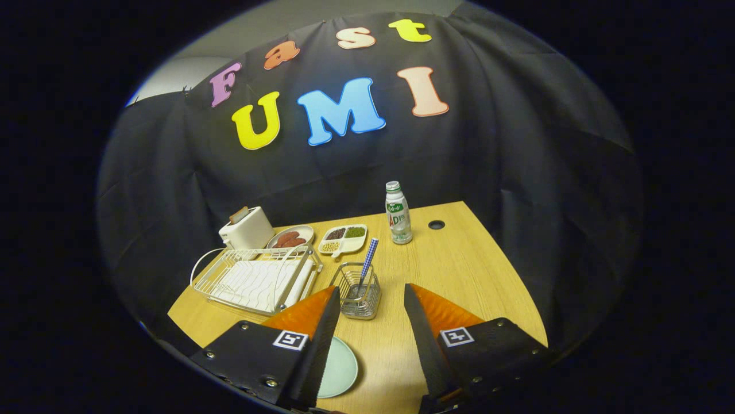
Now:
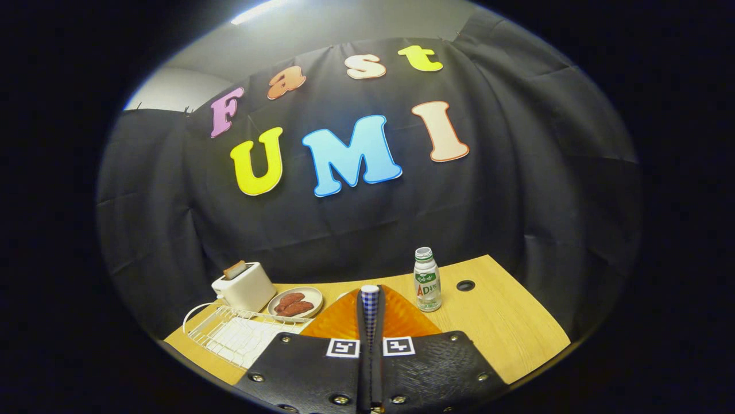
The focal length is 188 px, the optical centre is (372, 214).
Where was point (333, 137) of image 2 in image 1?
[325, 96]
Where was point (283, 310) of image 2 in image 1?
[281, 247]
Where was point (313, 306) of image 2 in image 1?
[306, 240]
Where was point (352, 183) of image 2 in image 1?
[342, 133]
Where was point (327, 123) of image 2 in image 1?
[319, 85]
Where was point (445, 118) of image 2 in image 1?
[428, 81]
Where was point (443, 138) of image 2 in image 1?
[424, 97]
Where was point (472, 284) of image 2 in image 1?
[442, 224]
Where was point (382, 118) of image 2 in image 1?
[369, 80]
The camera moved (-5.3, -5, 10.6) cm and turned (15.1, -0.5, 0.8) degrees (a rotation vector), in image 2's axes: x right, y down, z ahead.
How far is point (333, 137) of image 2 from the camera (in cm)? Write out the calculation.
In image 1: (325, 96)
Lens distortion: too large to triangulate
Depth ≈ 65.7 cm
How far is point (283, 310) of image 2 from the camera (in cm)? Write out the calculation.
In image 1: (281, 247)
Lens distortion: too large to triangulate
Depth ≈ 47.6 cm
